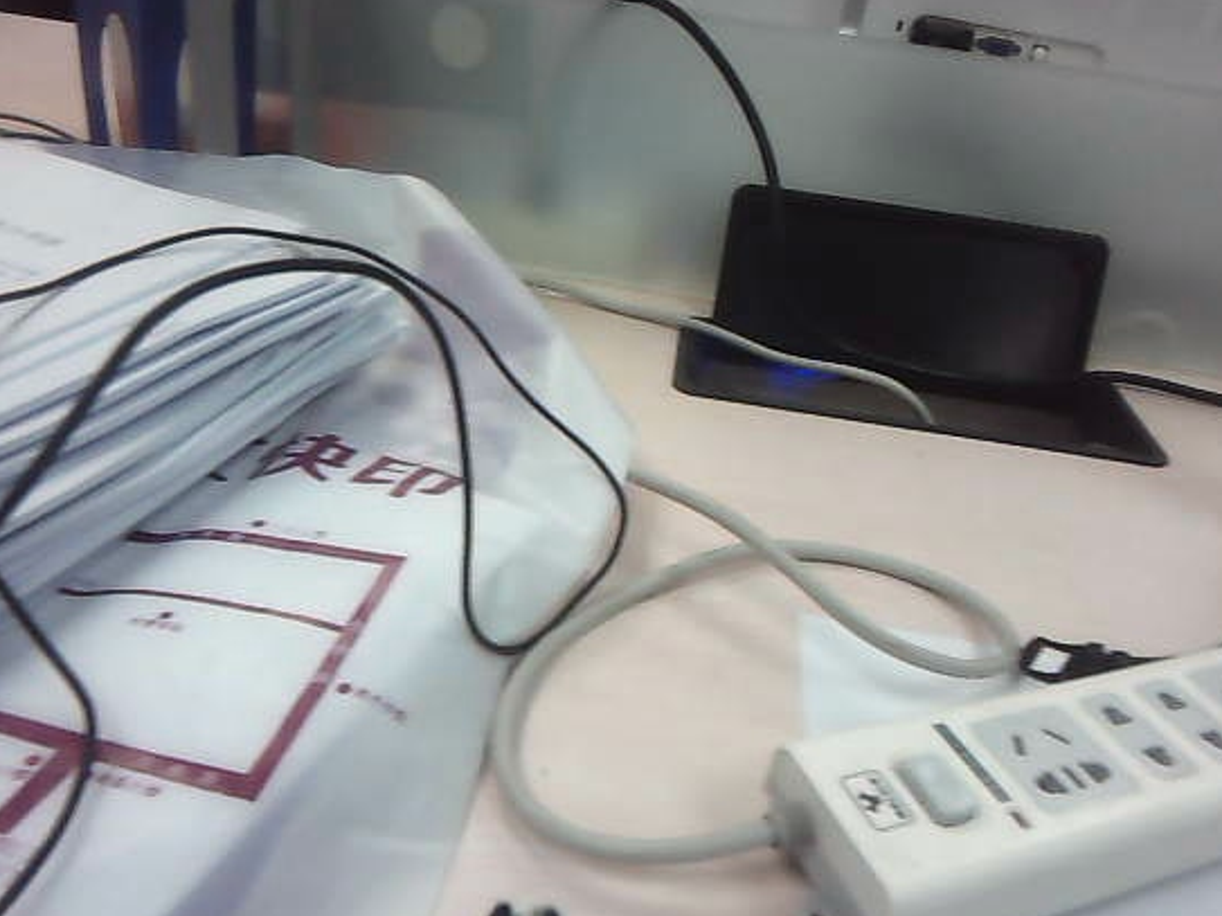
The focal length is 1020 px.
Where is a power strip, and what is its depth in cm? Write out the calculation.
Pixel: (948, 829)
Endpoints: (1036, 692), (1084, 903)
Apparent span = sqrt((1084 - 1036)**2 + (903 - 692)**2) = 216 px
Real span ~ 6.0 cm
Depth = focal length * real span / apparent span = 1020 * 6.0 / 216 = 28.3 cm
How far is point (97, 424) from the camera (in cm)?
30.2
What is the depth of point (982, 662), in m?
0.35
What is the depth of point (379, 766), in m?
0.27
